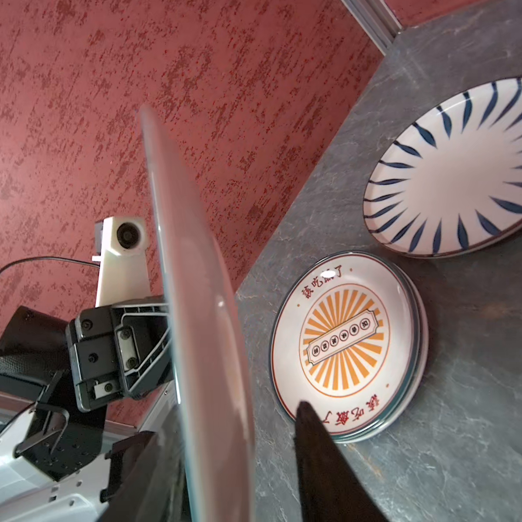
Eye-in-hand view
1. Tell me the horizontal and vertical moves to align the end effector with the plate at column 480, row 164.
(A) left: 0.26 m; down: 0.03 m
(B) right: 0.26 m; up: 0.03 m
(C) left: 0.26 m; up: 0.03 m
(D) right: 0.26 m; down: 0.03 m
B
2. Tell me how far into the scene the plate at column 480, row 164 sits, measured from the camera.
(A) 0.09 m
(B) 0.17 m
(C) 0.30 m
C
